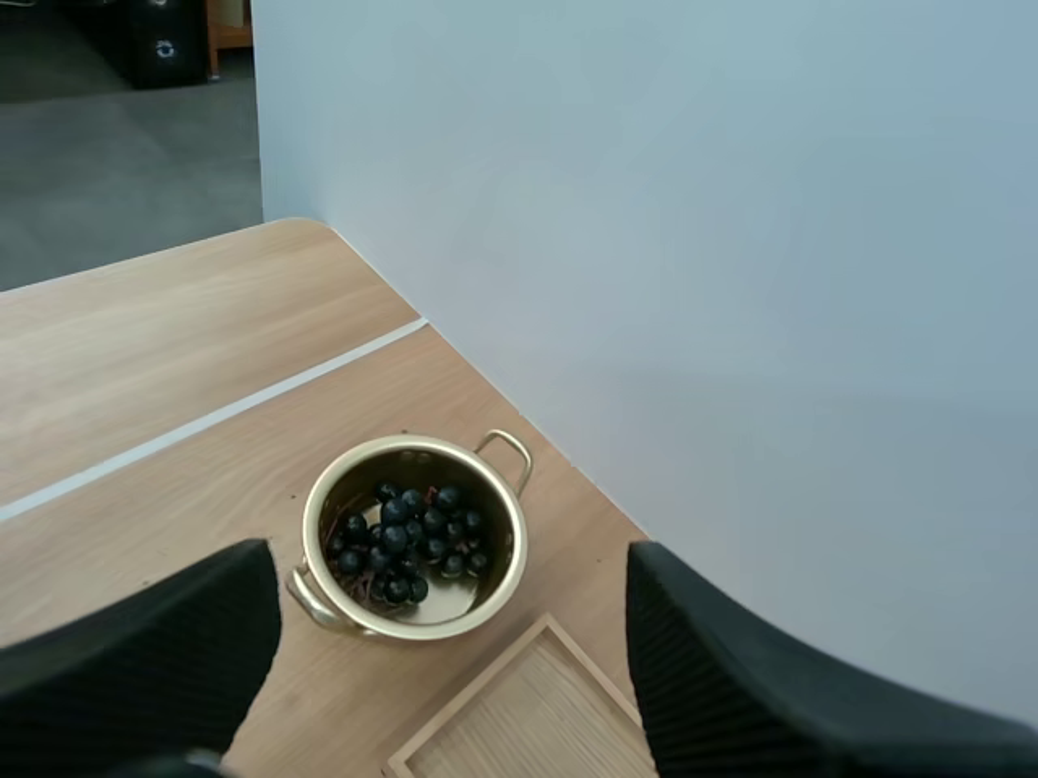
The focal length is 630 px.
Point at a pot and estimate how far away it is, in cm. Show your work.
Position in the image: (331, 495)
Opposite edges: (301, 524), (526, 540)
Apparent span = sqrt((526 - 301)^2 + (540 - 524)^2) = 226 px
True span ≈ 16.5 cm
Depth = focal length * true span / apparent span = 630 * 16.5 / 226 = 46.0 cm
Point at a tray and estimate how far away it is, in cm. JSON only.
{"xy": [519, 712], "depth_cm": 46.1}
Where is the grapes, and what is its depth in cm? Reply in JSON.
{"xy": [406, 538], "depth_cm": 46.5}
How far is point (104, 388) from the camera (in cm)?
53.7
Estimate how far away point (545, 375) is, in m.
0.612
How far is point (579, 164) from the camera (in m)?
0.480
